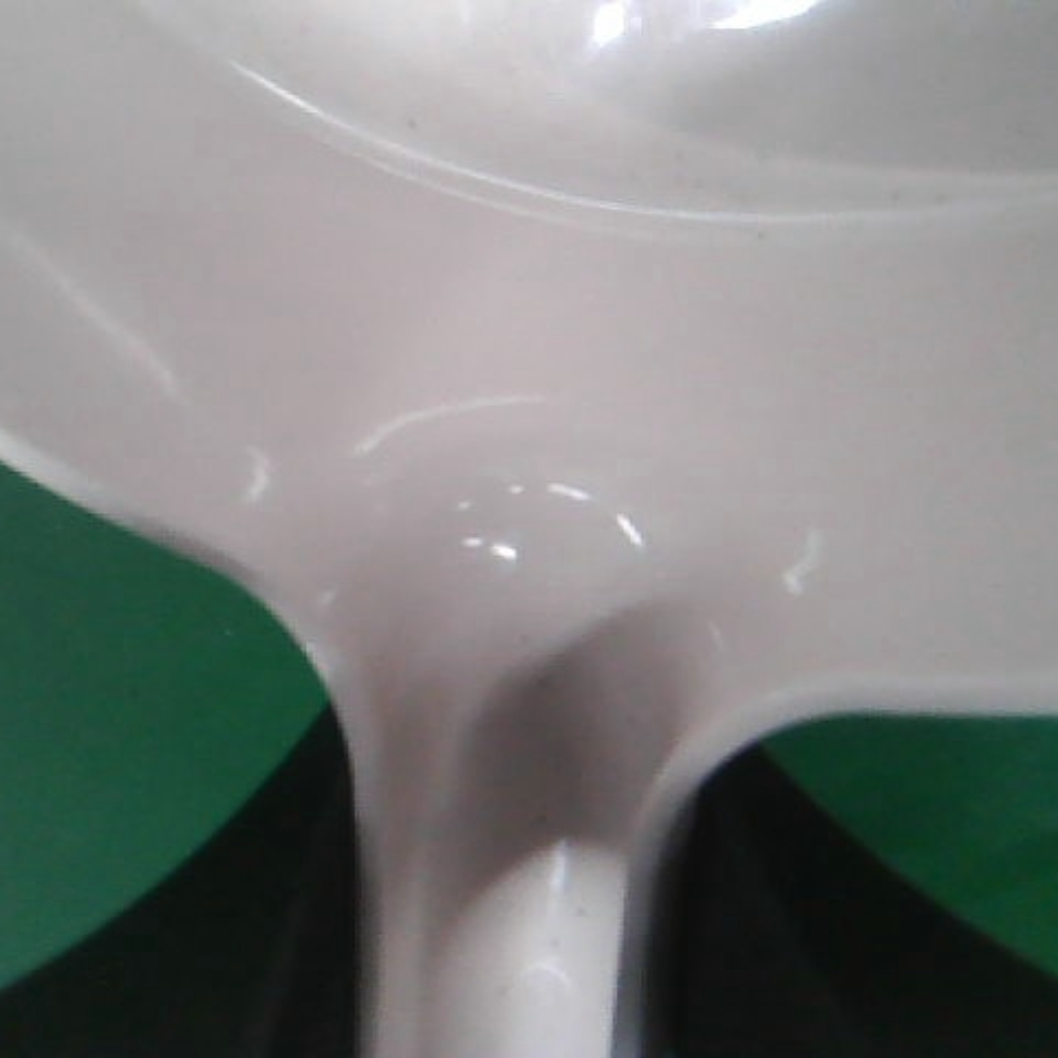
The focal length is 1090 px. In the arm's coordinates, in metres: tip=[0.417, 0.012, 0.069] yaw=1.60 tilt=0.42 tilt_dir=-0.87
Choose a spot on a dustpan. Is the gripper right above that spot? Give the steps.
Dustpan: pixel (569, 397)
Where the gripper would land: (517, 753)
Offset right in the image ≈ -0.002 m
Offset up in the image ≈ 0.033 m
Image right, in the arm's axes = (cos(yaw), sin(yaw)) = (cos(1.60), sin(1.60)) = (-0.029, 1.000)
Image up, in the arm's axes = (-sin(yaw), cos(yaw)) = (-1.000, -0.029)
Move = offset right · image right + offset up · image up = -0.002 · (-0.029, 1.000) + 0.033 · (-1.000, -0.029) = (-0.033, -0.003) m
New position = tip + move = (0.417, 0.012) + (-0.033, -0.003) = (0.384, 0.009) m
Length of the move = √((-0.033)² + (-0.003)²) = 0.033 m
Lined up (within 0.02 m)? 0.033 ≥ 0.02, so no
